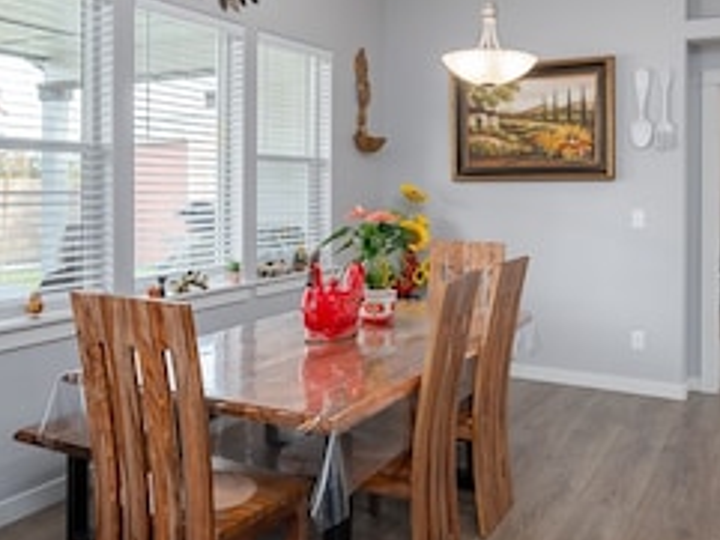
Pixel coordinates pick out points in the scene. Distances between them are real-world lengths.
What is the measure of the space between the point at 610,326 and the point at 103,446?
403cm

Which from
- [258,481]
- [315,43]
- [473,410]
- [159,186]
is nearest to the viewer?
[258,481]

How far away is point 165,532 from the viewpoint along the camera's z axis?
2200 mm

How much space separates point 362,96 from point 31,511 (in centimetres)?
349

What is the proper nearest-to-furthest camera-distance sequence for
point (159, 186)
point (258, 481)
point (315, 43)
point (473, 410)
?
point (258, 481)
point (473, 410)
point (159, 186)
point (315, 43)

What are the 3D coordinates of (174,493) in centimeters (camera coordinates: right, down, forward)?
(-49, 57, 217)

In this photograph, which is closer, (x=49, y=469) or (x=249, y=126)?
(x=49, y=469)

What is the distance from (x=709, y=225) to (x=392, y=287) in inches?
116

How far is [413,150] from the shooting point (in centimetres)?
608

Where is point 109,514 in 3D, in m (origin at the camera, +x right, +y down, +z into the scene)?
(-0.70, 0.66, 2.30)

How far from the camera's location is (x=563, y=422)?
16.0ft

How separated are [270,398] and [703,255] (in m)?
4.11

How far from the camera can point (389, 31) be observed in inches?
238

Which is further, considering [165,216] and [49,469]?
[165,216]

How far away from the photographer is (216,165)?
4.44m

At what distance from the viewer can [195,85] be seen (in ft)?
13.9

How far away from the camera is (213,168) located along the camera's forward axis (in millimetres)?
4426

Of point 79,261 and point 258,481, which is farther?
point 79,261

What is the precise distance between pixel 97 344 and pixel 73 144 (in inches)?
64.1

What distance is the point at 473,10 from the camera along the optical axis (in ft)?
18.9

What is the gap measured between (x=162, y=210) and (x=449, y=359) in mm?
1938

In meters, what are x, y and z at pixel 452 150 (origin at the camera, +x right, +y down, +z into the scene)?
(0.64, -0.88, 5.91)

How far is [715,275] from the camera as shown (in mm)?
5664
